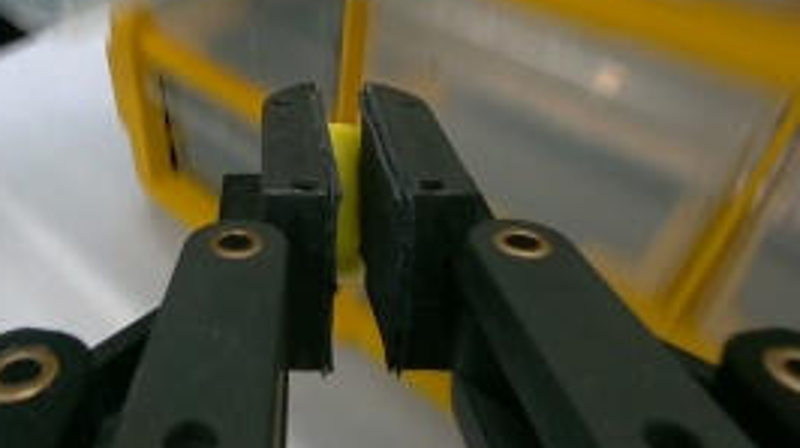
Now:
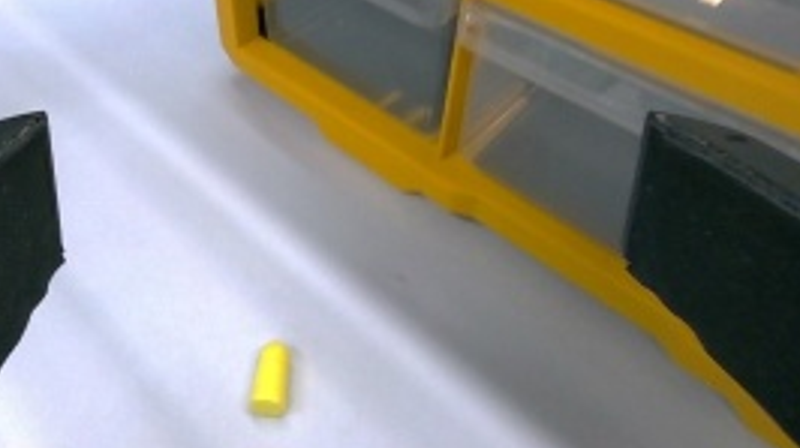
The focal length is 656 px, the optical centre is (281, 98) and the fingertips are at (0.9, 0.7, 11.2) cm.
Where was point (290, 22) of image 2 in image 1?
[198, 164]
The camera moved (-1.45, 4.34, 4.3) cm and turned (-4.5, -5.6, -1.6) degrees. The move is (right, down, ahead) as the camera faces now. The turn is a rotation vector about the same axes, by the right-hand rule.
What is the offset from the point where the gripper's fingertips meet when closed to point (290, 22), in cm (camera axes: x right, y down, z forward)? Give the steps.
Match in image 1: (198, 164)
Lens distortion: small
Without the rotation = (198, 164) rotated by (4.5, 5.6, 1.6) degrees = (262, 111)
Parallax in y = 111 - 22 = 89 px
Pixels from centre = 111 - 98 = 13 px
Depth = (focal length × move down - pixels from centre × move ahead) / parallax = (656 × 4.34 - 13 × 4.3) / 89 = (2847.04 - 55.9) / 89 = 2791.14 / 89 = 31.4 cm
Right of the camera = (x - centre x) × depth / focal length = (290 - 281) × 31.4 / 656 = 0.4 cm
Down from the camera = (y - centre y) × depth / focal length = (22 - 98) × 31.4 / 656 = -3.6 cm
Offset = (right, down, depth) - fingertips = (0.4, -3.6, 31.4) - (0.9, 0.7, 11.2) = (-0.5, -4.3, 20.2) cm
Is that point where the fingertips would close? no
